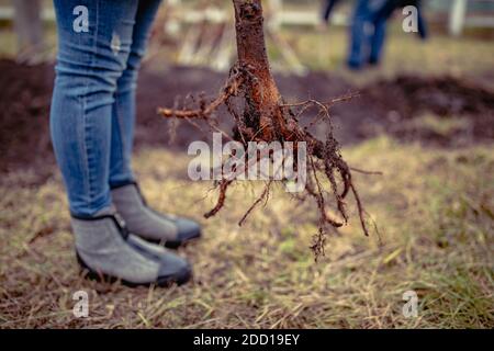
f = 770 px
I'd like to know the distance between the boot sole at <111, 279> and the gray rubber boot at <123, 253>. Answer in a sentence.
Answer:
The Euclidean distance from the boot sole at <111, 279> to the gray rubber boot at <123, 253> measures 7 centimeters.
Where along the depth axis is the gray rubber boot at <123, 253>, counting from the camera? Answer in a sentence.
Answer:
Seen from the camera, the gray rubber boot at <123, 253> lies at a depth of 174 centimeters.
How much is the distance from the point at <158, 294> to the point at <273, 168>? Answer in a sentence.
Answer:
distance from the point at <158, 294> to the point at <273, 168> is roughly 40 centimeters
What is the depth value of the point at <388, 258>? Answer in a sentence.
Answer:
The camera depth at the point at <388, 258> is 188 centimeters.
